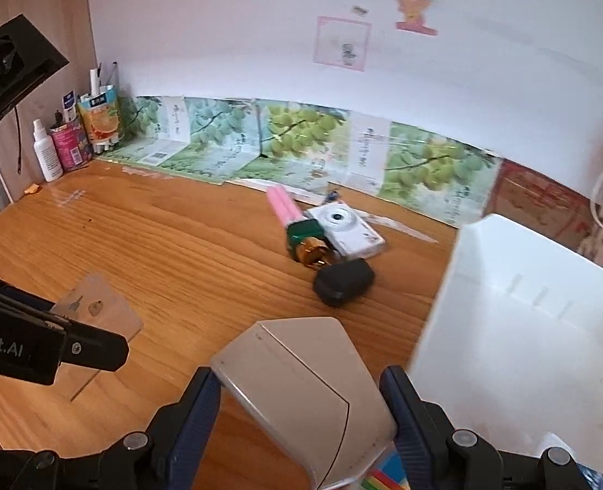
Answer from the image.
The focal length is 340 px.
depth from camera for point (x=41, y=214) 46.0 centimetres.
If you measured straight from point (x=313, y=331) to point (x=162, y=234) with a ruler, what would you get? 35.0 centimetres.
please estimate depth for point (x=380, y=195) 47.6 centimetres.
